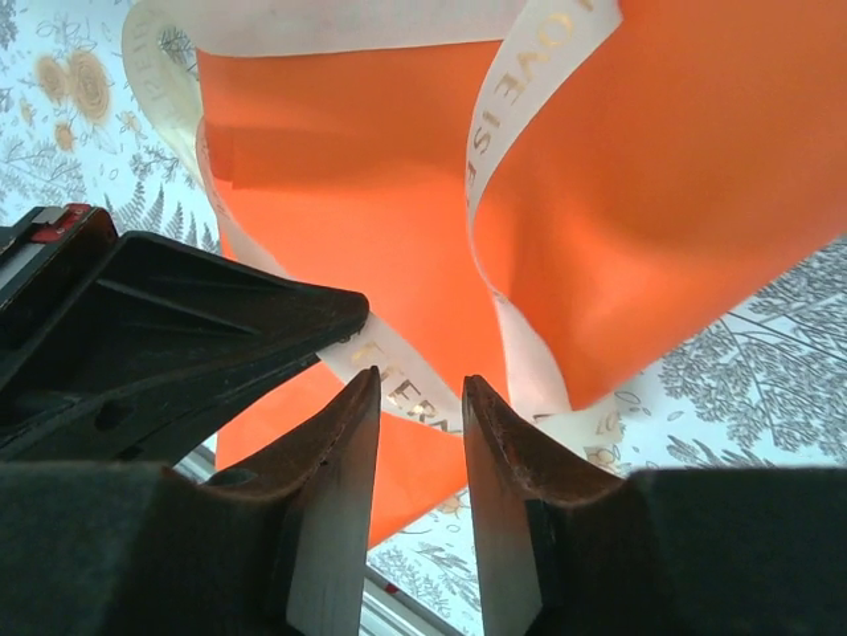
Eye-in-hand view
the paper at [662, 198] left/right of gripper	right
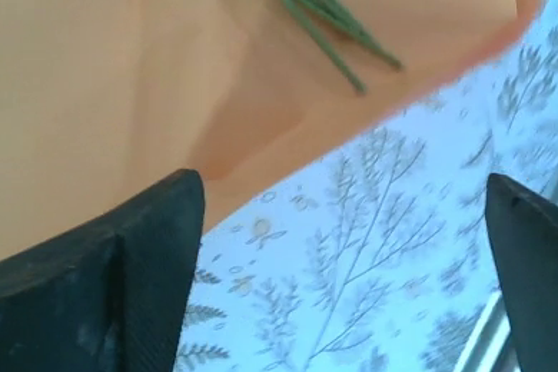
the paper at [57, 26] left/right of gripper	left
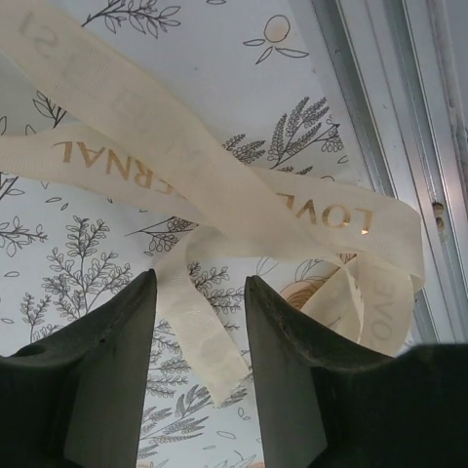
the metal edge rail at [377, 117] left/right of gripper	right
